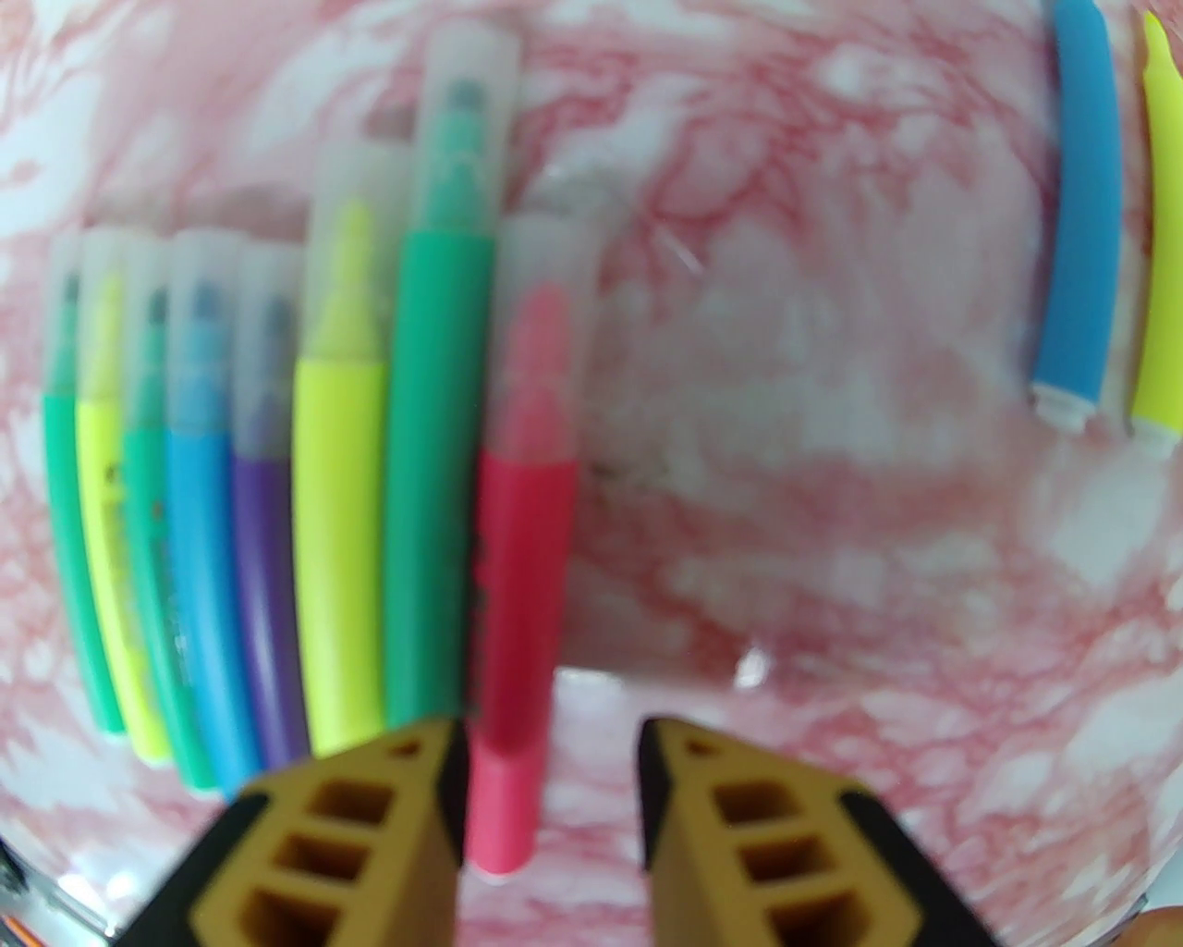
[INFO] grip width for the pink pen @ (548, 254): 0.014 meters
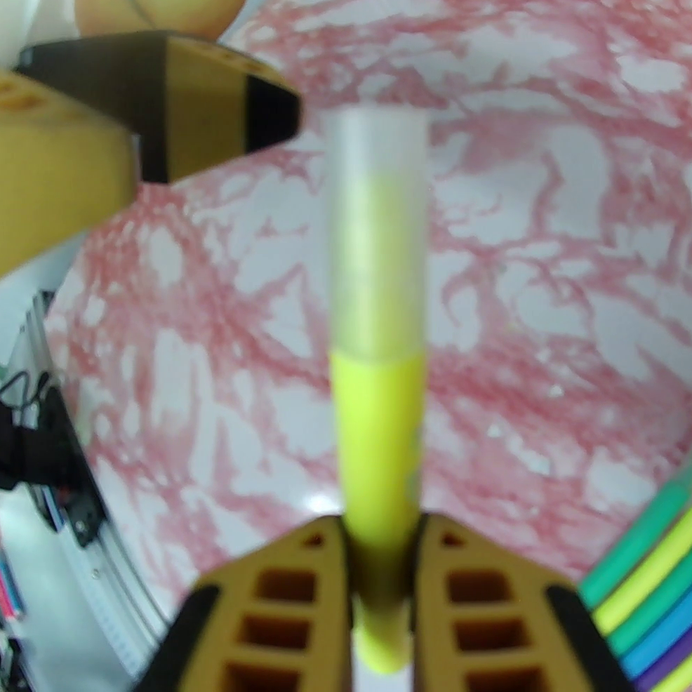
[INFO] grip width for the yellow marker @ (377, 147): 0.014 meters
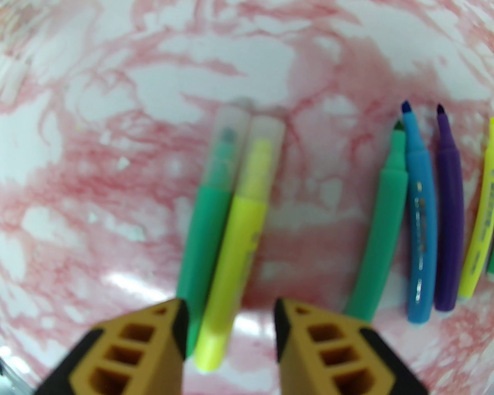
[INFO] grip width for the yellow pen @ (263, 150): 0.015 meters
